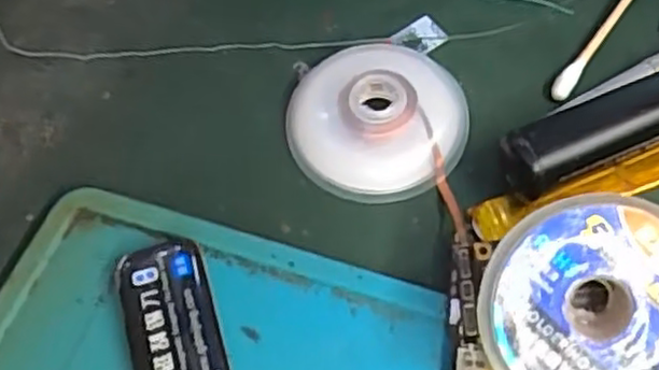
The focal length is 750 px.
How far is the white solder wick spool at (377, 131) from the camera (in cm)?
18.8
